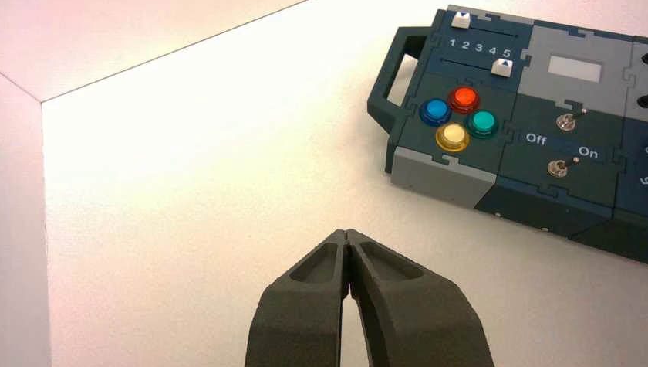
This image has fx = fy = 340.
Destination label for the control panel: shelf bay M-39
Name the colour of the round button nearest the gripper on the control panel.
The round button nearest the gripper is yellow.
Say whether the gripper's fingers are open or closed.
Closed, tips together
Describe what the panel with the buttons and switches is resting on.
The panel is resting on a pale, flat surface.
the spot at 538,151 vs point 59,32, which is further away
point 59,32
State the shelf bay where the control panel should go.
M-39
